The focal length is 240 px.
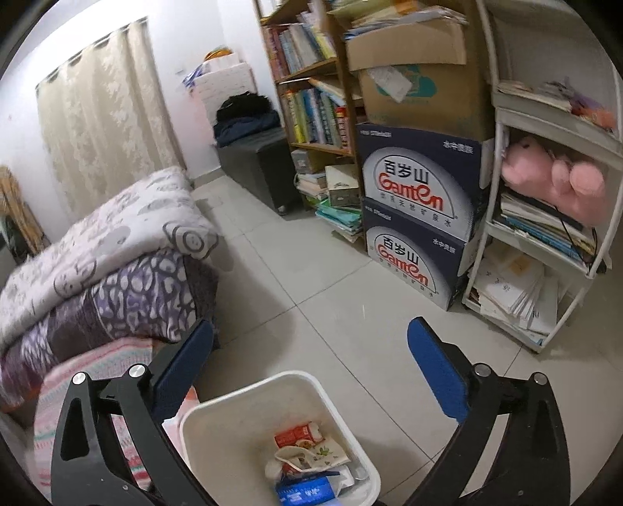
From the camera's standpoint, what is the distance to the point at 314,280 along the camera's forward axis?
0.842 meters

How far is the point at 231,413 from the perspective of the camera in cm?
30.0

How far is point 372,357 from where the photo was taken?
1.875 ft

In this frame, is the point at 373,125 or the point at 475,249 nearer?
the point at 475,249

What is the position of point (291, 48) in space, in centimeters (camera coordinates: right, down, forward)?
(-7.9, -78.5, 65.9)

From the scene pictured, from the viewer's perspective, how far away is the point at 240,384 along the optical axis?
22.35 inches

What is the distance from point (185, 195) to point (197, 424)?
0.815 meters

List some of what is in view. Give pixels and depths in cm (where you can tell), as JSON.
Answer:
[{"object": "pink plush toy", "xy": [553, 175]}, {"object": "pale tiled floor", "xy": [296, 273], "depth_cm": 89.1}]

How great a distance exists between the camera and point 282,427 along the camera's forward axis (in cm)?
38.8

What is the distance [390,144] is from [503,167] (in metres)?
0.287

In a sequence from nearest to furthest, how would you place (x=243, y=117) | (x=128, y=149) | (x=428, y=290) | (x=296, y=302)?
(x=428, y=290), (x=296, y=302), (x=243, y=117), (x=128, y=149)

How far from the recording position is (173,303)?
0.459 m

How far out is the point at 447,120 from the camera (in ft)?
1.236

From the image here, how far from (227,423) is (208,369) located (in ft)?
1.182

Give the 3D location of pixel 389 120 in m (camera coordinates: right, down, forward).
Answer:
(0.199, -0.342, 0.522)

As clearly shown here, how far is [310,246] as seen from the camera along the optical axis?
1.009 metres

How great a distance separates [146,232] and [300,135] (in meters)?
0.762

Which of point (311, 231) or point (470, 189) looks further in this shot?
point (311, 231)
